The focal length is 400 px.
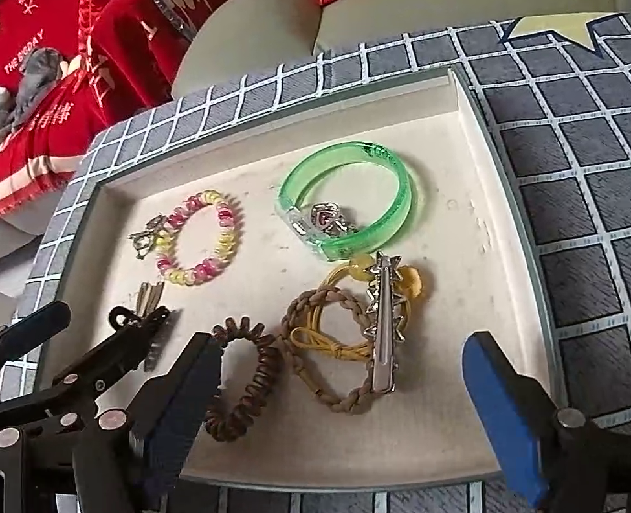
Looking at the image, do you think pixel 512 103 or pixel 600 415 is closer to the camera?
pixel 600 415

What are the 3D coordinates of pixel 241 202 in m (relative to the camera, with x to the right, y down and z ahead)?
(-0.049, -0.035, 0.257)

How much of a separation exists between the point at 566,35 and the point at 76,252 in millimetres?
419

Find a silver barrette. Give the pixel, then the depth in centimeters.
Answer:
(384, 328), 16.3 centimeters

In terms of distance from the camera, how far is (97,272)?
0.919 feet

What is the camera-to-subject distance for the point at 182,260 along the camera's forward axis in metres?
0.251

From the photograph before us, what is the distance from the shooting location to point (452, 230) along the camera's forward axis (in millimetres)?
191

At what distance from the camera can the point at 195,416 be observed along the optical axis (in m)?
0.097

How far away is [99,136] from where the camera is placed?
432 millimetres

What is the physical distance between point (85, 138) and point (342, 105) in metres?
0.902

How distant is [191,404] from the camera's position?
95mm

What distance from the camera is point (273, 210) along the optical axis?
0.241m

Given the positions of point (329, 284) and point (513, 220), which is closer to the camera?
point (513, 220)

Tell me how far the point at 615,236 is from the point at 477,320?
83 millimetres

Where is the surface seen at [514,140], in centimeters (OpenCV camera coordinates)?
(11.6, -6.7, 20.4)

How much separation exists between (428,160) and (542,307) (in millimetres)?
121

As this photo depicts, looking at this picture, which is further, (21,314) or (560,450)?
(21,314)

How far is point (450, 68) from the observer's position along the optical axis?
204mm
